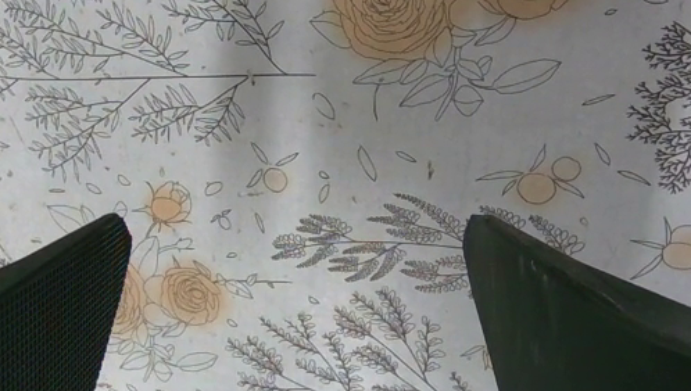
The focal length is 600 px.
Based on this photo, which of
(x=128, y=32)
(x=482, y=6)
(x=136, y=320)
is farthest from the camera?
(x=136, y=320)

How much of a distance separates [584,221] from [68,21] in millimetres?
198

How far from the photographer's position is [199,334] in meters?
0.250

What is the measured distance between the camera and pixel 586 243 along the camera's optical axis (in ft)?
0.658

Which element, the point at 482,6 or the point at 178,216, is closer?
the point at 482,6

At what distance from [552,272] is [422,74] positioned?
0.343 feet

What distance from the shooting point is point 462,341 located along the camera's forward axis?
22.2cm

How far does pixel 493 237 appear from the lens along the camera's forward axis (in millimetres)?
134

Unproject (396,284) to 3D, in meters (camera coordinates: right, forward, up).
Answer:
(0.018, 0.221, -0.032)

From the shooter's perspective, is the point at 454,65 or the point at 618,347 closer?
the point at 618,347

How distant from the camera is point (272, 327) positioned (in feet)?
0.787

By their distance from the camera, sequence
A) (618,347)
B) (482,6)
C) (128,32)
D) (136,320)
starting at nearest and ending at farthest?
(618,347), (482,6), (128,32), (136,320)

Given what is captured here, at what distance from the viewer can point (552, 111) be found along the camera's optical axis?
0.190 m

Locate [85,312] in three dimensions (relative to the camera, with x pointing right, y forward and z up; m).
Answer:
(-0.052, 0.118, -0.023)

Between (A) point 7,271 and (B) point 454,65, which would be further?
(B) point 454,65

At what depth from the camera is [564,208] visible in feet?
0.652

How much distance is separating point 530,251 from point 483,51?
3.59 inches

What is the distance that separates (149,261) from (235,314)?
42 millimetres

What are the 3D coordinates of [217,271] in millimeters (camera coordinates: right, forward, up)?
(-51, 238, -30)

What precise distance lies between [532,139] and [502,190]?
0.76 inches

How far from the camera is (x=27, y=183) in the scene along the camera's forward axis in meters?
0.247

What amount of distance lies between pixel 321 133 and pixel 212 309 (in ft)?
0.291

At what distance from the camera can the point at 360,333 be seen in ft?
0.757
